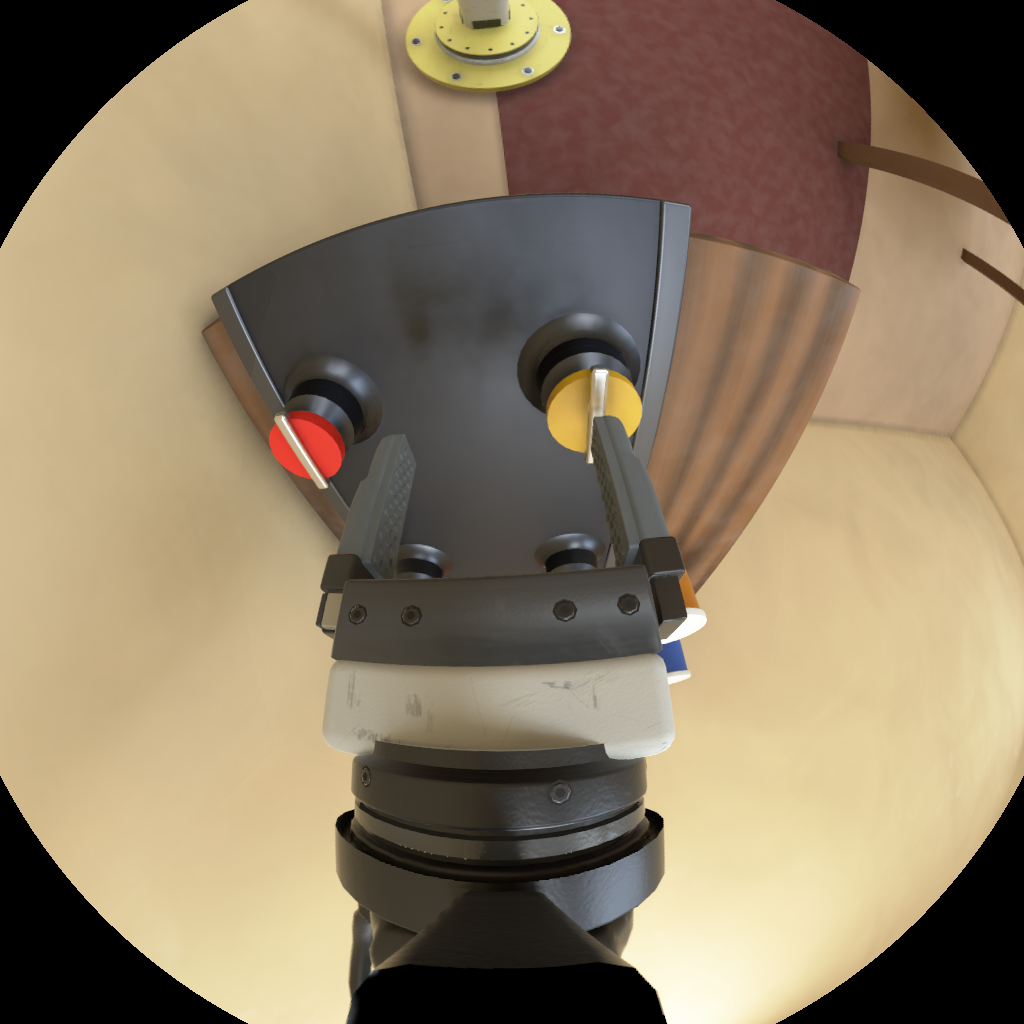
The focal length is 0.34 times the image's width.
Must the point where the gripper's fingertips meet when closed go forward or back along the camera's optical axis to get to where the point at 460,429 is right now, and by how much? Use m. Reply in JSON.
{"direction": "forward", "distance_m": 0.068}

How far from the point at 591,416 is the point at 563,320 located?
50 mm

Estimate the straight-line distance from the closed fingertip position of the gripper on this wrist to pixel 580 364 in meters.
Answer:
0.050

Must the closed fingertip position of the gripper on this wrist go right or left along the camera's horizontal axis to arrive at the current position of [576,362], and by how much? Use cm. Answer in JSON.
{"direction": "right", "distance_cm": 3.2}

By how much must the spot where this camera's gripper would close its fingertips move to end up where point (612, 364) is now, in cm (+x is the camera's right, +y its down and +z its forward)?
(4.8, -3.7, 0.9)

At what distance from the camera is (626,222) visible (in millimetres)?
103

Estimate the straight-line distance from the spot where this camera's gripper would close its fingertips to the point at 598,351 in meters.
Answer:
0.060

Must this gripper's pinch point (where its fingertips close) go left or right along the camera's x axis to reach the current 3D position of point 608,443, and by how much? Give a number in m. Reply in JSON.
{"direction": "right", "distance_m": 0.036}

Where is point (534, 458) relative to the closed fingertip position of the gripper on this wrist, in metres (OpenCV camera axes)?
(0.019, -0.006, 0.087)

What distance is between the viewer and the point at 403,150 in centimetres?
46.2

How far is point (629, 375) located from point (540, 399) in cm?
4.4

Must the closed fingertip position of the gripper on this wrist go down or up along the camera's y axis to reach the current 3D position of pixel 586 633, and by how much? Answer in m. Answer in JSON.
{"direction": "down", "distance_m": 0.050}

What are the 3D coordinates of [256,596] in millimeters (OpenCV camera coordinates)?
(-203, 67, 218)

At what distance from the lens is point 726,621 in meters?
0.689

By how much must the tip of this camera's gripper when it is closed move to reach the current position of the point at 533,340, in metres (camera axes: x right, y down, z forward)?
(0.015, -0.054, 0.023)

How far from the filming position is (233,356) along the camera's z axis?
6.85 inches

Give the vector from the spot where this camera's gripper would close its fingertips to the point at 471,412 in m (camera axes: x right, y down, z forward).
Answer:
(-0.018, -0.028, 0.058)

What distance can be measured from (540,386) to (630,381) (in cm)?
4.2

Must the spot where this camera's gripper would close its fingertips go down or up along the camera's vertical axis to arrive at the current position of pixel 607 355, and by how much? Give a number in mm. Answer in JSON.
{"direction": "up", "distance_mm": 41}

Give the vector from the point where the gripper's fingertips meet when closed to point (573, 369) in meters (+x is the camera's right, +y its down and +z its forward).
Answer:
(0.031, -0.034, 0.010)
